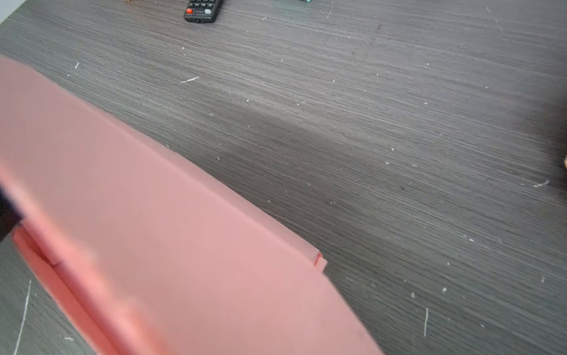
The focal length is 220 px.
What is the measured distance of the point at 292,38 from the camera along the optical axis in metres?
0.269

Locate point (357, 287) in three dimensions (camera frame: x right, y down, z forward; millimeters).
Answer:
(55, 77, 163)

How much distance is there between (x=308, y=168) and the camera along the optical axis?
0.667ft

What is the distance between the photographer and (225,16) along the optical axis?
0.299 meters

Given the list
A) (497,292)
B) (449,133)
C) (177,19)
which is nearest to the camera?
(497,292)

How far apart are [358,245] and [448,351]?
0.079 metres

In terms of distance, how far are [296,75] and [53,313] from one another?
314 millimetres

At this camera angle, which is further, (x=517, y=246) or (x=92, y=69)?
(x=92, y=69)

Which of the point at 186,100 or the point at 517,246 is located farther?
the point at 186,100

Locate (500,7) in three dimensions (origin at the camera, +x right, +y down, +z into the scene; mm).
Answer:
(230, -168, 255)

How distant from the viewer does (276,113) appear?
230mm

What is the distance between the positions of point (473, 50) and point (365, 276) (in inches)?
9.41

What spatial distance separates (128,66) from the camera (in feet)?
0.928

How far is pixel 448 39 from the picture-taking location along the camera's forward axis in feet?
0.803

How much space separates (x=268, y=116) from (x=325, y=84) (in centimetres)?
7.0

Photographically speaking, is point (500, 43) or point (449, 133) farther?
point (500, 43)

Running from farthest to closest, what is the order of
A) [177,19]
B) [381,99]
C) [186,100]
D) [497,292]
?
[177,19] > [186,100] > [381,99] > [497,292]

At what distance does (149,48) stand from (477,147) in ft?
1.269

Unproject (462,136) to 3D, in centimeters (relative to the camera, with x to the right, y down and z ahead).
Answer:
(15.5, -3.3, 20.2)

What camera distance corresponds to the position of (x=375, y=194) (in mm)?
189

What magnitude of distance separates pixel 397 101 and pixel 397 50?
0.209 ft

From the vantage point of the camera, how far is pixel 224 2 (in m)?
0.310

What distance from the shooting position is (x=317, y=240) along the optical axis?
178 millimetres
